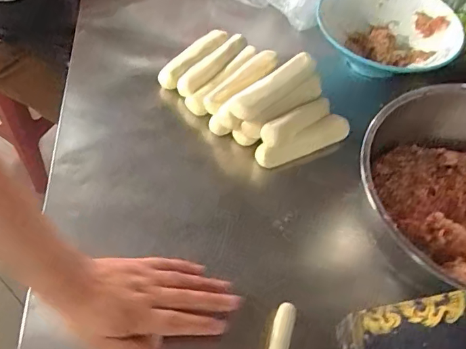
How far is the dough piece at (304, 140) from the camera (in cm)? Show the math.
Edge pixels: (256, 162), (348, 122)
Physical span ≈ 12.6 cm
Span in pixels = √((348 − 256)² + (162 − 122)²) = 100 px
Focal length ≈ 450 px
Depth = focal length × physical span ÷ span in pixels = 450 × 12.6 ÷ 100 = 56.7 cm
